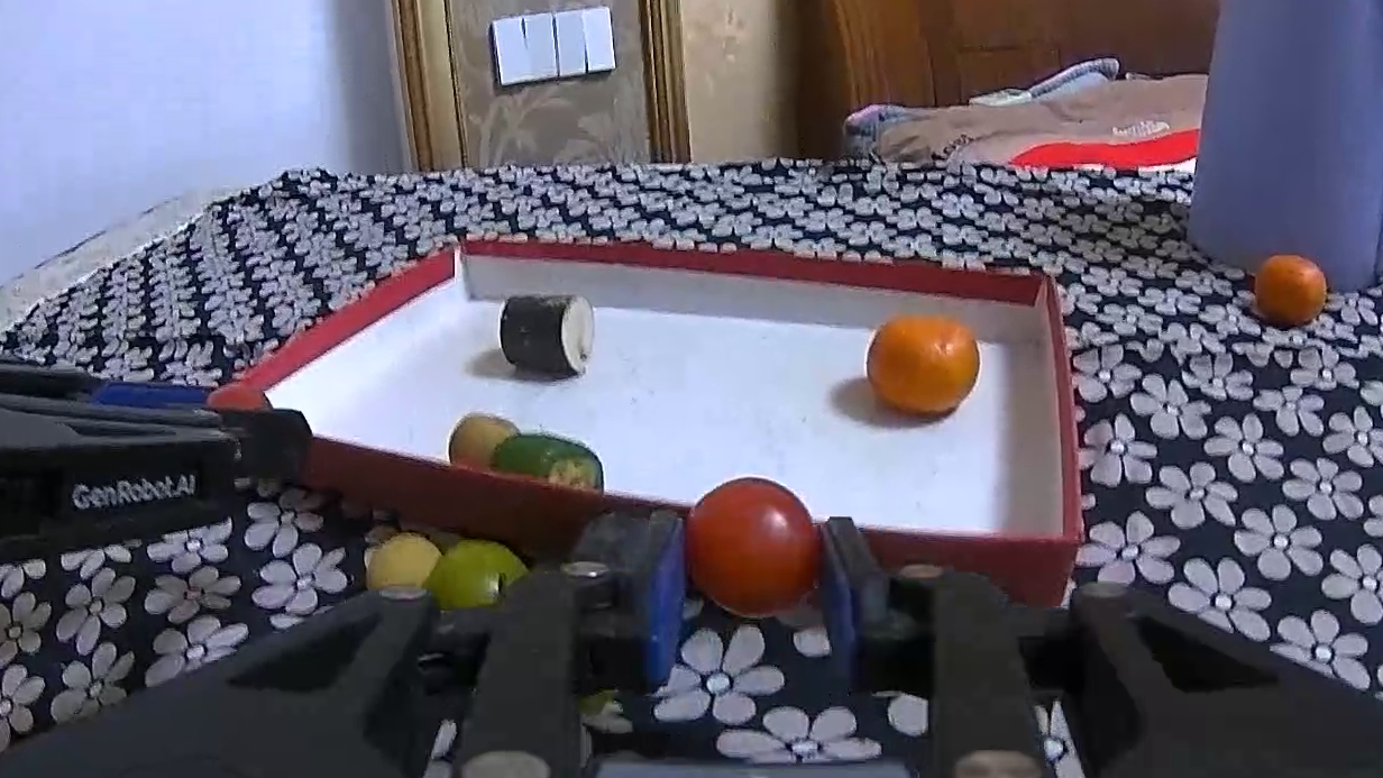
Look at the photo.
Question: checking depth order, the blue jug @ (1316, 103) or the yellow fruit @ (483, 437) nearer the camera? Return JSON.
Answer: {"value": "yellow fruit"}

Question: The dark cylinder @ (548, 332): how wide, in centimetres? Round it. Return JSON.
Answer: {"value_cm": 4}

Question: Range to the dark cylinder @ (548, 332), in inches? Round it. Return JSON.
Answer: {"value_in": 14}

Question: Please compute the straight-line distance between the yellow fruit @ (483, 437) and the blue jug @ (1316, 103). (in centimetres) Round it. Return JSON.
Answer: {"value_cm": 49}

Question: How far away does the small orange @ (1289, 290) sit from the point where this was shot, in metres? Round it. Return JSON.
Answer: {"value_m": 0.39}

